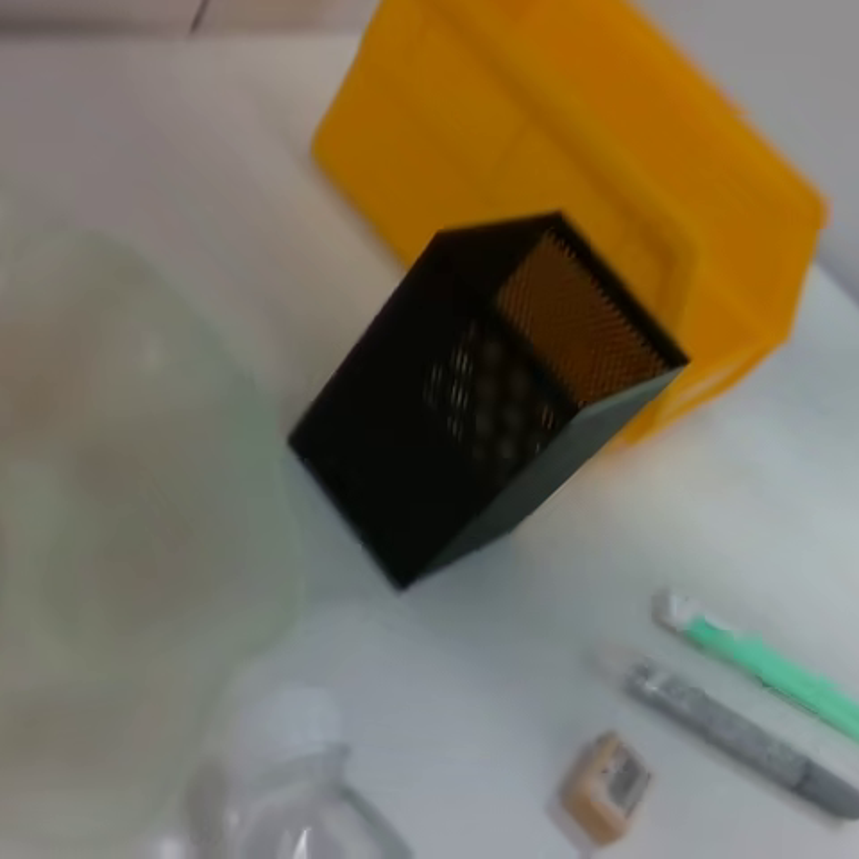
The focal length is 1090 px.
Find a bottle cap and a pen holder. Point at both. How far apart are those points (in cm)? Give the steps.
Bottle cap: pixel (281, 732), depth ≈ 28.1 cm
Pen holder: pixel (493, 419), depth ≈ 33.4 cm
Offset in the image plane ≈ 9.8 cm
Depth offset = 33.4 − 28.1 = 5.3 cm
Total distance = √(offset in the image plane² + depth offset²) = √(9.8² + 5.3²) = 11.1 cm
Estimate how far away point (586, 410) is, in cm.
31.8
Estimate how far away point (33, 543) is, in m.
0.31
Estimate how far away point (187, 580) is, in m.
0.30
